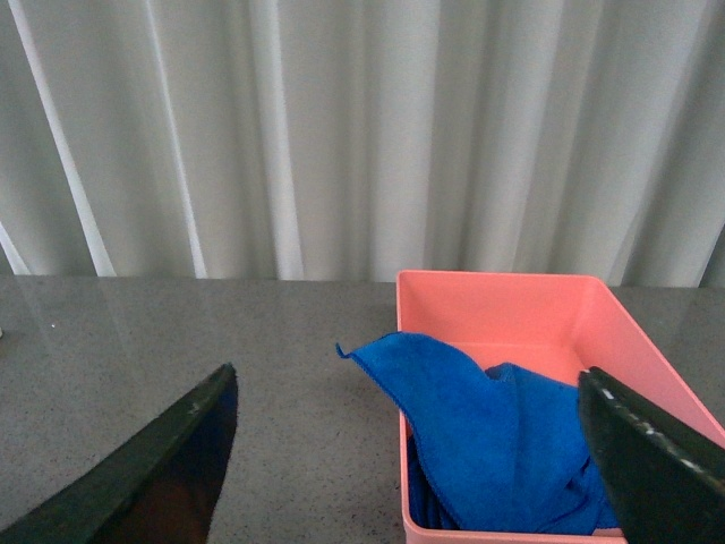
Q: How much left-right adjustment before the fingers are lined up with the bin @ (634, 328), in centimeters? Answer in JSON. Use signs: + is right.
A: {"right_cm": 26.0}
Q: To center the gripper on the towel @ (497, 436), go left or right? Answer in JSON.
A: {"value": "right"}
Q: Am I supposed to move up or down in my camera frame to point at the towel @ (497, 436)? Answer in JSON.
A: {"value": "down"}
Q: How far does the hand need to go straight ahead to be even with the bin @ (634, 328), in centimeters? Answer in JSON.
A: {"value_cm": 28.4}
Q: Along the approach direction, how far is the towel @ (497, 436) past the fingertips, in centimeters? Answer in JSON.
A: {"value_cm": 17.9}
